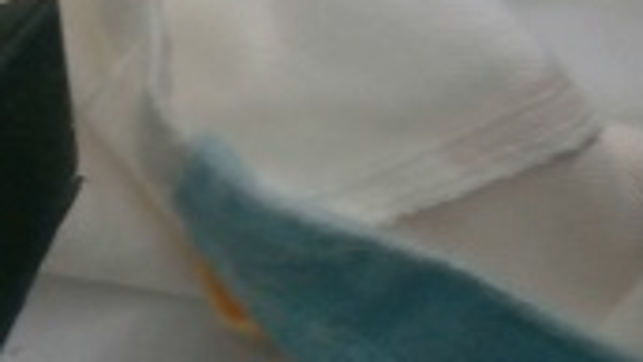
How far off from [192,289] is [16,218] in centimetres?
7.0

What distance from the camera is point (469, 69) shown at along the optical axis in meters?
0.110

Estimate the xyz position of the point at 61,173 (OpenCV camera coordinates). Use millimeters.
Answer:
(-32, -1, 101)

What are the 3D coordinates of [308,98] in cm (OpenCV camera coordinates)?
(-0.2, -1.2, 12.2)

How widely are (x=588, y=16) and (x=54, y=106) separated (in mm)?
131

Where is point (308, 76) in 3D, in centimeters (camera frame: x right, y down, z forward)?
(-0.2, -1.6, 12.1)

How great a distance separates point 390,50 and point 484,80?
0.014 m

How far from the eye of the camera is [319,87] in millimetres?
121

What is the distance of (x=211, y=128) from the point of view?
125 millimetres

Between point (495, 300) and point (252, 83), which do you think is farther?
point (252, 83)

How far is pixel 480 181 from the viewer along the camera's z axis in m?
0.115

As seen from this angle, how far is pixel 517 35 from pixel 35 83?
0.205ft

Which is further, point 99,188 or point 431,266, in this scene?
point 99,188

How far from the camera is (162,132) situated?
4.79 inches

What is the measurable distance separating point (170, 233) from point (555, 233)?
0.070 meters

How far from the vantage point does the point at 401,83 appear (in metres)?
0.115

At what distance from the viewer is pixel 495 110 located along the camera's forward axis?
0.364 feet

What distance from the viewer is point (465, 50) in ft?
0.361

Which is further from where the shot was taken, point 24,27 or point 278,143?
point 278,143

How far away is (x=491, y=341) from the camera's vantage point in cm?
9.7

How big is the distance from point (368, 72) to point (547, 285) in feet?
0.132
